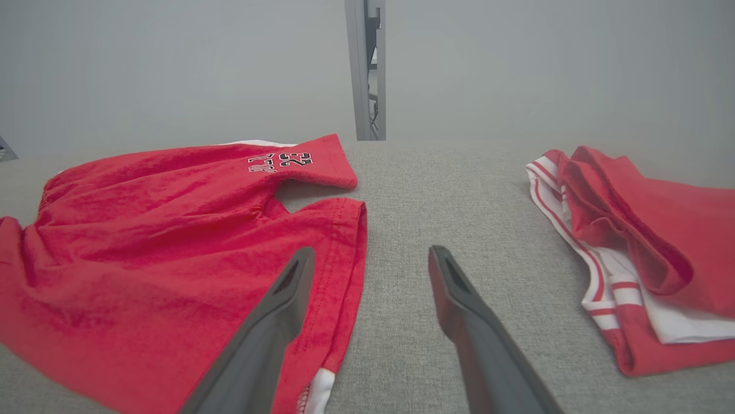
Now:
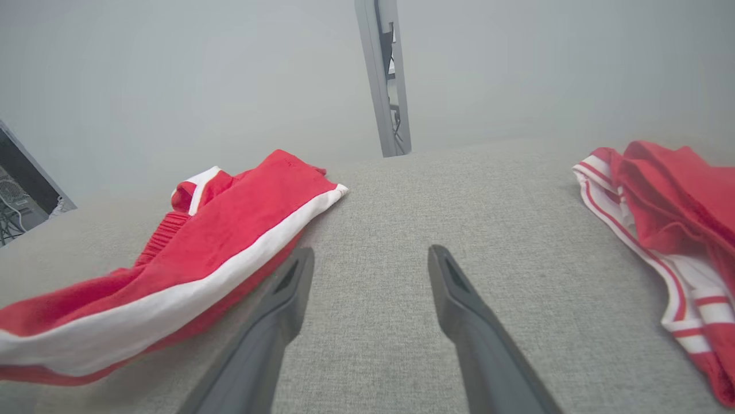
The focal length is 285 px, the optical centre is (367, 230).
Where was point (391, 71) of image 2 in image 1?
[374, 61]
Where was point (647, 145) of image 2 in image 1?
[591, 151]
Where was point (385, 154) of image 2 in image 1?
[358, 138]
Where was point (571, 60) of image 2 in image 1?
[542, 74]
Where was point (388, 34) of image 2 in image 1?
[374, 20]
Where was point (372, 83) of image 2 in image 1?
[354, 69]
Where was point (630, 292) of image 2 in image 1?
[559, 277]
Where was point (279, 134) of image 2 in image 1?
[253, 106]
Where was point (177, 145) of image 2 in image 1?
[139, 103]
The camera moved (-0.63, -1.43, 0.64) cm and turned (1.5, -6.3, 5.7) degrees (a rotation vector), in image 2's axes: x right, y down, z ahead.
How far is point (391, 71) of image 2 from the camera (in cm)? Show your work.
Same point in image 1: (374, 61)
Lens distortion: small
Without the rotation = (374, 61) rotated by (-1.5, 6.3, -5.7) degrees = (389, 69)
Disparity in x = 389 - 391 = -2 px, too small to triangulate
Depth ≈ 57.5 cm
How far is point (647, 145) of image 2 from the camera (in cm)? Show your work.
Same point in image 1: (591, 151)
Lens distortion: too large to triangulate
Depth ≈ 18.8 cm
